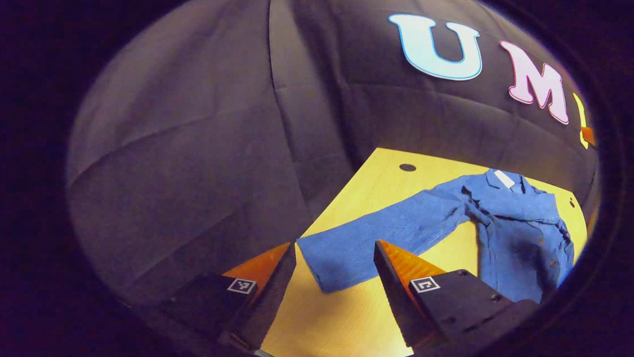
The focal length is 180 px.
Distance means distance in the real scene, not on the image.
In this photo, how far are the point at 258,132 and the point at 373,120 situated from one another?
40.5 centimetres

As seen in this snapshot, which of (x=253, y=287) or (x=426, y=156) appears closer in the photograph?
(x=253, y=287)

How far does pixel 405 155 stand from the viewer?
54.1cm

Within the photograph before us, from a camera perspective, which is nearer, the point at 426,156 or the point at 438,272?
the point at 438,272

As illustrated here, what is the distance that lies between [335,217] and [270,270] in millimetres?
273

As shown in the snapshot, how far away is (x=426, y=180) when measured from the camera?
414 millimetres

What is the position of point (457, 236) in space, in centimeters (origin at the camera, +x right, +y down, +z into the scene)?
(26.1, 12.4, 24.3)

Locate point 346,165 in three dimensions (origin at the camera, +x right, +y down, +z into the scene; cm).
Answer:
(12.1, -6.2, 73.3)

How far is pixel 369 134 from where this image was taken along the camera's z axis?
597 millimetres

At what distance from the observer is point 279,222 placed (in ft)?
2.415

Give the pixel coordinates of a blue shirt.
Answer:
[511, 228]

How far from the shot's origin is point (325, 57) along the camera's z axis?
496mm

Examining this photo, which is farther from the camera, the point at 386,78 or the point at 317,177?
the point at 317,177

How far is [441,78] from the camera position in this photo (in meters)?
0.351

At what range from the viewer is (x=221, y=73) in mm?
443

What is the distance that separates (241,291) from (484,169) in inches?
27.62

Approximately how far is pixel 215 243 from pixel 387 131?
0.761m

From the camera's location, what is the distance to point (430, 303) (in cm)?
4.7
